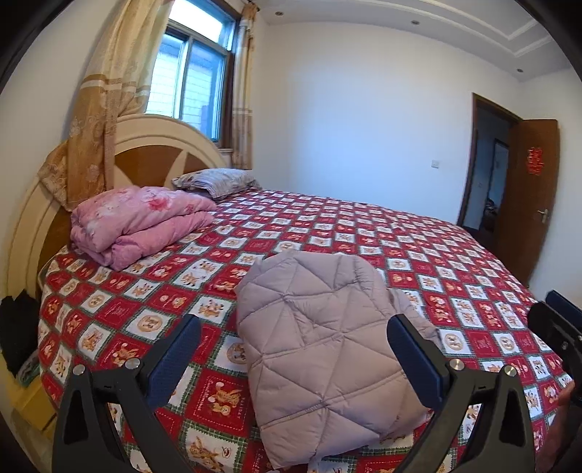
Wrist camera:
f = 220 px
Of the surface at (346, 187) and the surface at (239, 209), the one with the larger depth is the surface at (346, 187).
The camera sees the surface at (291, 68) at a depth of 184 cm.
Seen from the camera, the surface at (337, 280) lies at a depth of 35 cm.
Going straight from the surface at (337, 280) to the surface at (371, 189) covers 215 cm.
Seen from the camera, the surface at (419, 205) lies at a depth of 216 cm.
The surface at (371, 189) lies at roughly 223 cm from the camera.
The estimated distance from the surface at (239, 209) to the surface at (346, 187) is 150 cm.
The camera is separated from the surface at (300, 112) by 205 cm.
